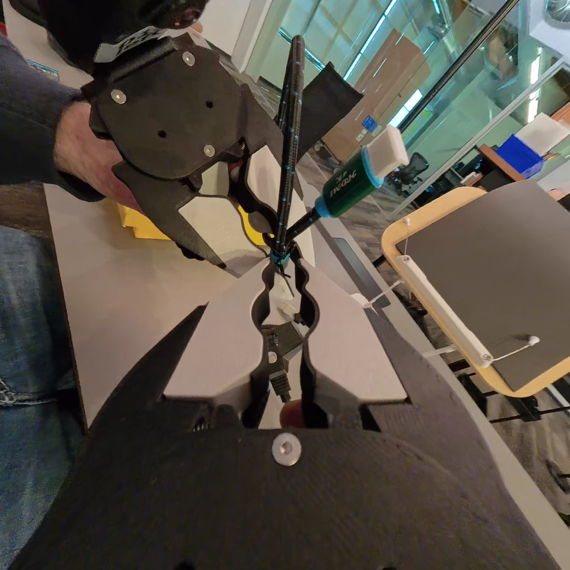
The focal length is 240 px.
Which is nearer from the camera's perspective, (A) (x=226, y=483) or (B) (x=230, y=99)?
(A) (x=226, y=483)

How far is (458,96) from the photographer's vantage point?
4.040m

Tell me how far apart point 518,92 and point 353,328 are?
5426mm

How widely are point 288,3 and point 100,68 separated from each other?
18.642 feet

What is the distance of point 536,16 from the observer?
264.0 cm

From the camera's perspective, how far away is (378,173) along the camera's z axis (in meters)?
0.092

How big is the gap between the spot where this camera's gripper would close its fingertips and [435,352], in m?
0.431

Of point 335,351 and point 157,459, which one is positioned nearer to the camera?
point 157,459

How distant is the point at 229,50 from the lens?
4.199 meters

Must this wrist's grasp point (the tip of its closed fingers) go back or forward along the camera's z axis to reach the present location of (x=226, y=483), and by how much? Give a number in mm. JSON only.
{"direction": "back", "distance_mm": 108}

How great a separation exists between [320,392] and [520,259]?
0.540m

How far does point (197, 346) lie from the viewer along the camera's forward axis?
0.255 feet

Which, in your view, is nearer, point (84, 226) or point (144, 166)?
point (144, 166)

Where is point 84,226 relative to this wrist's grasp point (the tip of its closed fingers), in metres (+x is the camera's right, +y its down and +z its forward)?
(-0.266, -0.062, 0.164)

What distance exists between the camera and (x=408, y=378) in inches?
2.70

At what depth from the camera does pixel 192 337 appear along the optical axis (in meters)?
0.081

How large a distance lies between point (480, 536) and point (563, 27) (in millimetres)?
4903

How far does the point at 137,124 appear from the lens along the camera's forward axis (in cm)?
11.4

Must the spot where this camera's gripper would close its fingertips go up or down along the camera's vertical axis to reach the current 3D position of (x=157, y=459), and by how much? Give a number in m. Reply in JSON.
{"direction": "down", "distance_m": 0.050}

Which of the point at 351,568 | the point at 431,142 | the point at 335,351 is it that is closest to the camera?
the point at 351,568

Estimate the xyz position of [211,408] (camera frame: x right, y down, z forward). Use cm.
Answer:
(-1.9, 3.2, 6.2)

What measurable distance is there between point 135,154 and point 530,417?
7.950ft

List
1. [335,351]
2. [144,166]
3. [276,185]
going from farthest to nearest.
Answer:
[276,185] > [144,166] > [335,351]

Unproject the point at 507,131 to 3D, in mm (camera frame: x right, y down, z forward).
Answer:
(3131, -2160, 3369)

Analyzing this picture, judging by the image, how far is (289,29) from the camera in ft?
13.763

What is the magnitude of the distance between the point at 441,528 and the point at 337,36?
22.382ft

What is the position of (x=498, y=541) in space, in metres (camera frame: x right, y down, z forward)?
(0.035, 0.042, 0.039)
